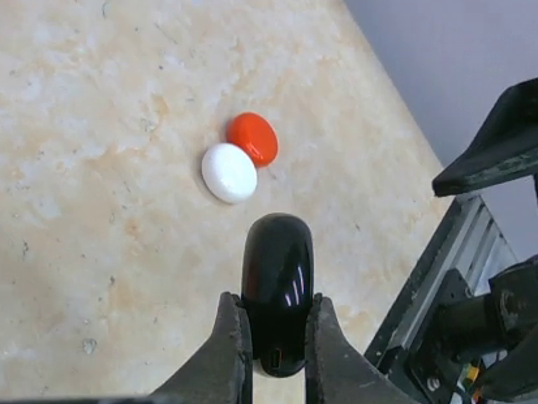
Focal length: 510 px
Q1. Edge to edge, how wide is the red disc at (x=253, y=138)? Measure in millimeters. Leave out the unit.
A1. 48

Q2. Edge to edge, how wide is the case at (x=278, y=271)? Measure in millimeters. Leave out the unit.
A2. 19

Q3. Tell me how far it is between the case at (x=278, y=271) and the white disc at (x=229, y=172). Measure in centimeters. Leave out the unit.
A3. 27.3

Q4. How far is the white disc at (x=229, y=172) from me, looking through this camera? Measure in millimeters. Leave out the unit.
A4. 396

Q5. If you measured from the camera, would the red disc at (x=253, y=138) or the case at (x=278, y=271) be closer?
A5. case

